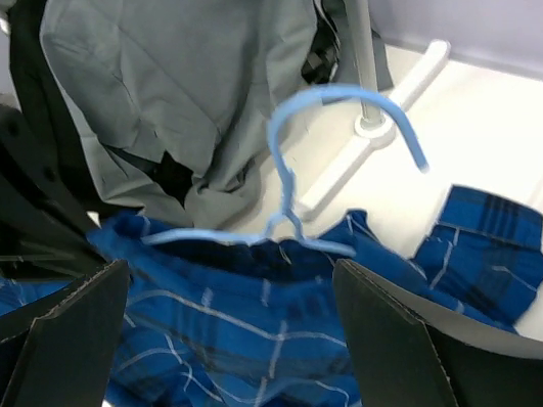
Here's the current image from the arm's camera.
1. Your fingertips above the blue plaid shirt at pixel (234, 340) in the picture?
Yes.
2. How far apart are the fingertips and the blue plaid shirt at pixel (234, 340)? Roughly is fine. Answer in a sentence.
Distance is 7 centimetres.
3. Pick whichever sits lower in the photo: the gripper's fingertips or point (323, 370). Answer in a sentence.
In the photo, point (323, 370) appears lower than the gripper's fingertips.
